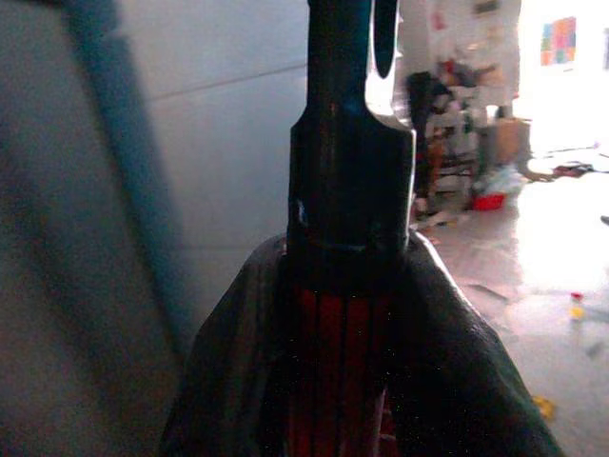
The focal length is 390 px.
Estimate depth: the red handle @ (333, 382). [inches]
3.0 inches
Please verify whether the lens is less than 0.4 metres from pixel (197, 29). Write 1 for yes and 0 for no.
0
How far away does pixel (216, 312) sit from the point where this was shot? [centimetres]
6.8 centimetres
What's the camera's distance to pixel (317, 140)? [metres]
0.065 metres
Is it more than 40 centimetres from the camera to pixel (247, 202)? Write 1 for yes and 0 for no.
1
